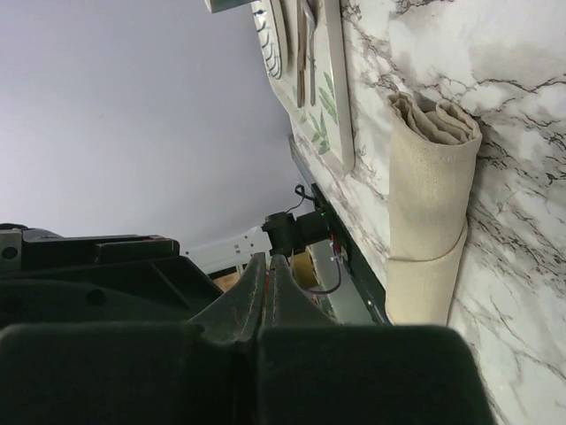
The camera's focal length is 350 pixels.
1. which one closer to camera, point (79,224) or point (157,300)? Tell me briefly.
Point (157,300) sits closer.
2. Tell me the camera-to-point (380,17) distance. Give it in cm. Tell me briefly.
Its depth is about 26.2 centimetres.
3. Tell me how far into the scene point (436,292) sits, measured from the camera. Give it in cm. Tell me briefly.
27.9 centimetres.
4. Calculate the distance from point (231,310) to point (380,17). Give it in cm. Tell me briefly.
That's roughly 26.2 centimetres.
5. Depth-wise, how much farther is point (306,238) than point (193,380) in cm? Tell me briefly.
Point (306,238) is farther by 65.1 centimetres.
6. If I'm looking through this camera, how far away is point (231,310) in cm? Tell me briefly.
Estimated at 8.6 centimetres.
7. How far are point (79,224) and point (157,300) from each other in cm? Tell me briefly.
Around 82.2 centimetres, point to point.
